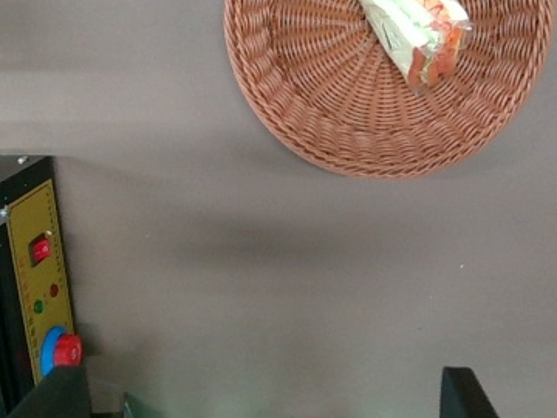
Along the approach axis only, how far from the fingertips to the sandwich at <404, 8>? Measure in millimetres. approx. 348 mm
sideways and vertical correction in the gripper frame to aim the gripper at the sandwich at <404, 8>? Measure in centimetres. 8.7 cm right / 13.8 cm up
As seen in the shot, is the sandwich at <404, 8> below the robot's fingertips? no
